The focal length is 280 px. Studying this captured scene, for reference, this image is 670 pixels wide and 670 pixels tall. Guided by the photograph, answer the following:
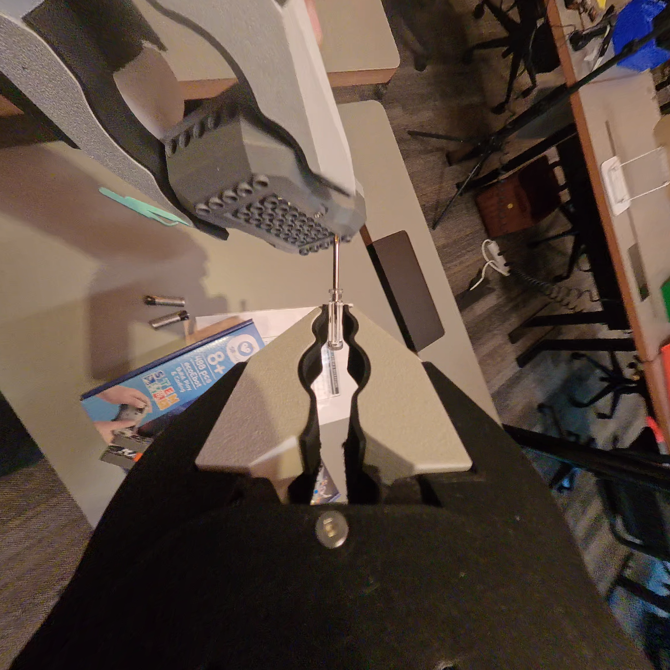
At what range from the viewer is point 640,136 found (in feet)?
4.33

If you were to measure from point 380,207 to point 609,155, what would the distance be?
4.298ft

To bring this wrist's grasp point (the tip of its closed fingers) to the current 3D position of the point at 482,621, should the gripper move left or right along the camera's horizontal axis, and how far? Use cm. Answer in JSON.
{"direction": "right", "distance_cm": 2.0}

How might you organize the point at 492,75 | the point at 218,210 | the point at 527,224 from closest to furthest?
the point at 218,210 → the point at 527,224 → the point at 492,75

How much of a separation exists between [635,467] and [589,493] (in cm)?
237.4

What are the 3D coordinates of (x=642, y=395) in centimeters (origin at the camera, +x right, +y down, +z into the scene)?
(219.9, 43.2, 200.8)

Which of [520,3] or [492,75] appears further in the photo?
[492,75]

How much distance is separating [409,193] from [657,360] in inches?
61.53

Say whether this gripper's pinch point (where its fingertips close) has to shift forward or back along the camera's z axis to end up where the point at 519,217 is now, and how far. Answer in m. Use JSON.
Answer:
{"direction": "forward", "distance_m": 1.512}

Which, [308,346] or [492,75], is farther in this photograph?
[492,75]

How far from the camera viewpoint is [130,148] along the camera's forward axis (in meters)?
0.11

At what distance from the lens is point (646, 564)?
261.4cm

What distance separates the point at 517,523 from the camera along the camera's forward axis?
0.177ft

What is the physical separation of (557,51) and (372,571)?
186.2 centimetres

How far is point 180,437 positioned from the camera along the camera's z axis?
0.227 feet

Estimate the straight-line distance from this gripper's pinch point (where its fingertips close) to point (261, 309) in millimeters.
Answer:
352

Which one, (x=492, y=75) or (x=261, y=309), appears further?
(x=492, y=75)

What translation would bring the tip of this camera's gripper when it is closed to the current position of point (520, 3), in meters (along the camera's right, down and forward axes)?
(0.776, -1.373, 1.025)

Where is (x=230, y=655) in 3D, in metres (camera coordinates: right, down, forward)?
(-0.014, 0.042, 0.037)

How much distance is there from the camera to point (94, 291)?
0.39m

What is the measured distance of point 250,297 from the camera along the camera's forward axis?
47.3 cm

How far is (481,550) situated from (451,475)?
16mm

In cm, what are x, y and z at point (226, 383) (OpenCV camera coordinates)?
(-3.3, 1.5, 8.5)

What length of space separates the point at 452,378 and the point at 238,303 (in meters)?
0.50

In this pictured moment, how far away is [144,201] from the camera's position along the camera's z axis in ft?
1.35

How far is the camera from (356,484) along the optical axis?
0.52 meters

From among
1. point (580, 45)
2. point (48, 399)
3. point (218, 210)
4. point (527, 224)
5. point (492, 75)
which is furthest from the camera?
point (492, 75)
